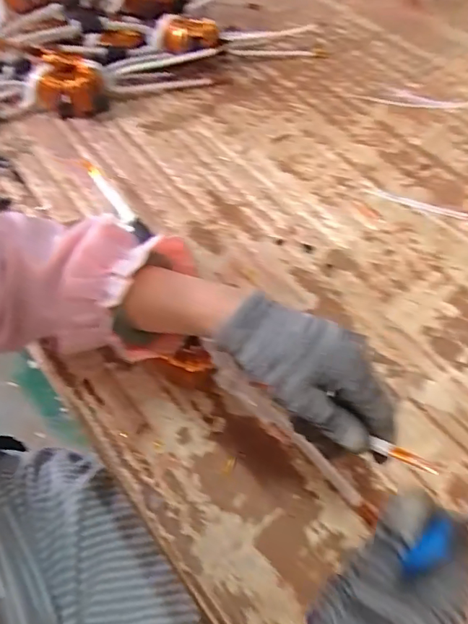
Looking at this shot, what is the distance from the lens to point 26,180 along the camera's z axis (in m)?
0.549

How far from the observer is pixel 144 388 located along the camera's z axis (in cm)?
42.5

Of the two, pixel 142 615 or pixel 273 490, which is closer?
pixel 273 490

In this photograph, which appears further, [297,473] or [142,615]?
[142,615]

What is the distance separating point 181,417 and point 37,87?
440mm

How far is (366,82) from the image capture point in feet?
2.251

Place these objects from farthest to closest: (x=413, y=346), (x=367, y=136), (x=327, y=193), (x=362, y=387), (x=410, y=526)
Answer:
(x=367, y=136) > (x=327, y=193) > (x=413, y=346) > (x=362, y=387) > (x=410, y=526)

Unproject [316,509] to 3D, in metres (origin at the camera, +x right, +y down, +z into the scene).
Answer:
(0.062, 0.149, 0.374)

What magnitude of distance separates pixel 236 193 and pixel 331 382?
1.026ft

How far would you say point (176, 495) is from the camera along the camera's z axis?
37.4 centimetres

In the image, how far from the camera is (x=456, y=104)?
66.5 centimetres

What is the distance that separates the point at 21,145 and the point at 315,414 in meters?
0.474

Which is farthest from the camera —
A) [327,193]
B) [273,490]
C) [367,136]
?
[367,136]

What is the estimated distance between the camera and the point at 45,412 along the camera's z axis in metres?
1.117

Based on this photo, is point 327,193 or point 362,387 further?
point 327,193

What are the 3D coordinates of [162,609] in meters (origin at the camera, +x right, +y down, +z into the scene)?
(-0.066, 0.278, 0.462)

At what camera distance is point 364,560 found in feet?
0.857

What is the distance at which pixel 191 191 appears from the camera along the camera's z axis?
1.832 feet

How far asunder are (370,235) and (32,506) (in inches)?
17.27

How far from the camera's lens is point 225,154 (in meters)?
0.595

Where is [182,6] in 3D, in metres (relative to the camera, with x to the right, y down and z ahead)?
(-0.072, -0.423, 0.687)

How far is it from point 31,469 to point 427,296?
0.437m

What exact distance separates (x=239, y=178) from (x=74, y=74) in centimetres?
23.4
